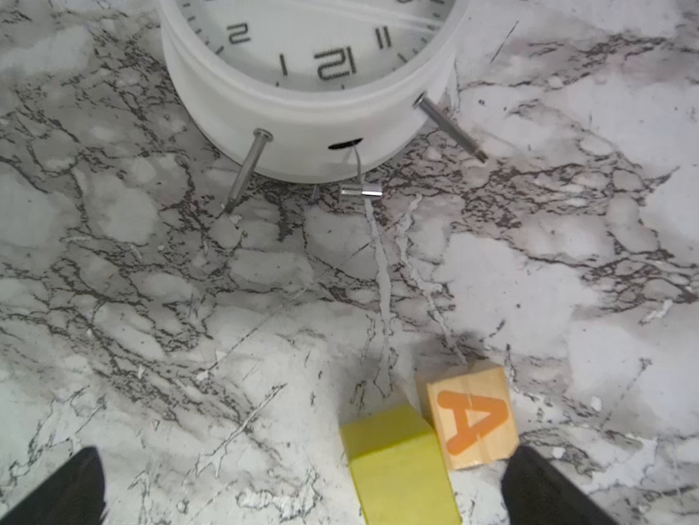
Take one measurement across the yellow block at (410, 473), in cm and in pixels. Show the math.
Real size ≈ 2.9 cm
Edge pixels: (356, 491), (443, 464)
Size in pixels = √((443 − 356)² + (491 − 464)²) = 91 px
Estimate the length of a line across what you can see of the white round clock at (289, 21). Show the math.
Real size ≈ 8.6 cm
Edge pixels: (161, 21), (461, 21)
Size in pixels = 461 − 161 = 300 px
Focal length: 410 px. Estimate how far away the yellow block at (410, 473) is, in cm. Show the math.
Distance = focal length × real size / size in pixels = 410 × 2.9 / 91 = 13.1 cm
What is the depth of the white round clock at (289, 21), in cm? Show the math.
Distance = focal length × real size / size in pixels = 410 × 8.6 / 300 = 11.8 cm
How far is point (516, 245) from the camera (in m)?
0.169
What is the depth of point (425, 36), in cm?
13.0
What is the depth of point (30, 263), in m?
0.166
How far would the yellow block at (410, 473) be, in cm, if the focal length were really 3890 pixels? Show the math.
Distance = focal length × real size / size in pixels = 3890 × 2.9 / 91 = 124.0 cm
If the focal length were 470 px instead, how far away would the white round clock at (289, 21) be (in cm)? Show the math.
Distance = focal length × real size / size in pixels = 470 × 8.6 / 300 = 13.5 cm
